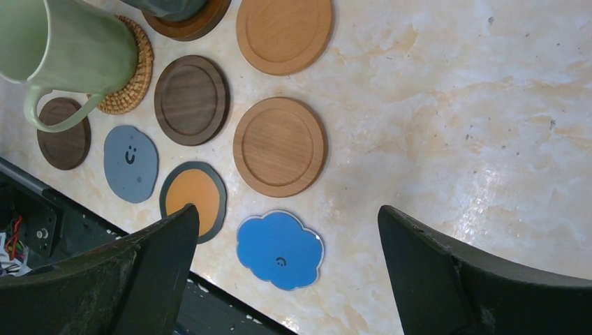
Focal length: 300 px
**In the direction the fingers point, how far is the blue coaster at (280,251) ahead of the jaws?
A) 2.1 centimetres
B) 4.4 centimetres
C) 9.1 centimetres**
B)

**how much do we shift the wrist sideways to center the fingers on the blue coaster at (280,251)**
1.1 centimetres left

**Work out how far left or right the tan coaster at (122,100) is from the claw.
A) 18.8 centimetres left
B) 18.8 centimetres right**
A)

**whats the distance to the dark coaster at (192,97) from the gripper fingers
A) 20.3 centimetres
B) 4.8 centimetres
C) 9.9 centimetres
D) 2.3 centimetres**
A)

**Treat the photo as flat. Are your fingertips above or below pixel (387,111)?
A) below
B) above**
A)

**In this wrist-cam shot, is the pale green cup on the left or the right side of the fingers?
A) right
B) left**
B)

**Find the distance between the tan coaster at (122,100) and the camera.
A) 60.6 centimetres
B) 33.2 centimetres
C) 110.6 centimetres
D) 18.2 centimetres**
B)

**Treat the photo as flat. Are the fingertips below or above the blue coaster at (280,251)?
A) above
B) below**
A)

